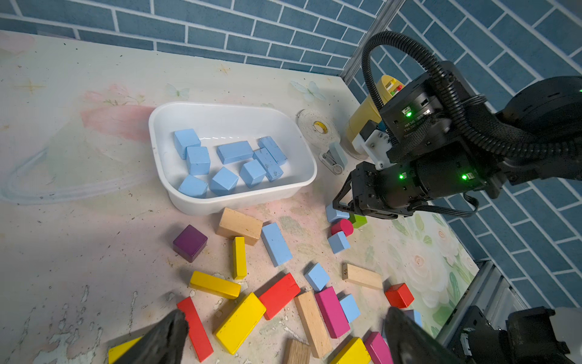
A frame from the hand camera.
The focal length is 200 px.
Please say which is closer to the gripper's fingertips: the blue cube at pixel (185, 137) or the blue brick at pixel (275, 244).

The blue brick

Express, in the camera's frame, the shift needed to bring the blue brick at pixel (275, 244) to the location of the white tub at pixel (223, 124): left/right, up/down, forward/back. Give it in millimetres.

Left 95 millimetres, up 187 millimetres, forward 44 millimetres

